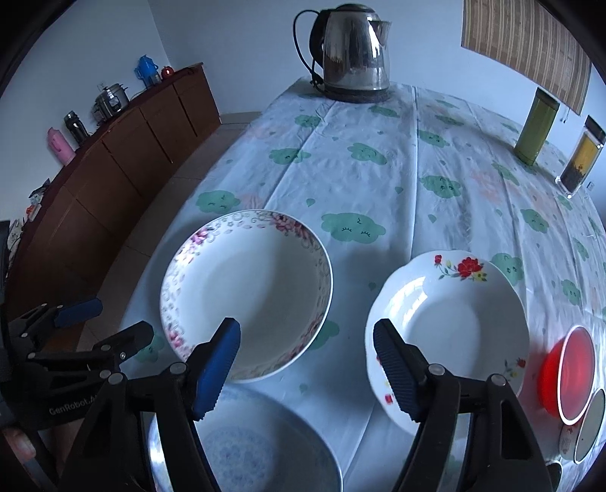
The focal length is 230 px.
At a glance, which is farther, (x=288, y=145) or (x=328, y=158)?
(x=288, y=145)

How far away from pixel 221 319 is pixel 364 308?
141mm

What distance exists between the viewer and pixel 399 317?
0.189m

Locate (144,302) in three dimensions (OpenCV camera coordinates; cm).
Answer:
(-19.9, 5.2, 23.5)

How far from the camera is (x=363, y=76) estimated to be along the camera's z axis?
373mm

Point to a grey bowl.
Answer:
(589, 426)

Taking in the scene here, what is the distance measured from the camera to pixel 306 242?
8.90 inches

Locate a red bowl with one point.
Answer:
(568,373)

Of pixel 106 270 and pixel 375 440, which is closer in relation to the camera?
pixel 375 440

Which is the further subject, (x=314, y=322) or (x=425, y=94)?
(x=425, y=94)

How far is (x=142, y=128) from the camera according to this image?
123.8cm

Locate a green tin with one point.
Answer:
(536, 127)

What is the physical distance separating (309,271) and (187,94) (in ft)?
7.307

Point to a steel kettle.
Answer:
(352, 53)

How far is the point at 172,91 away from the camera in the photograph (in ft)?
4.317

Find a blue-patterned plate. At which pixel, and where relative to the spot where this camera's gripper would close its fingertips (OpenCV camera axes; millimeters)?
[246, 443], offset (-53, 124, 24)

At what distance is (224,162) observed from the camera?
1.131 feet

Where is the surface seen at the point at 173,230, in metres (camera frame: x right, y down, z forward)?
(-0.183, -0.042, 0.285)

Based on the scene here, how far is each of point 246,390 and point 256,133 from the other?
1.347 feet

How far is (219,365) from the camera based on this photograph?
0.263 ft

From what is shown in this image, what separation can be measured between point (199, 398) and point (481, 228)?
0.326 m

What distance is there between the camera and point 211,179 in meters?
0.326

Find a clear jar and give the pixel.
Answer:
[581, 157]
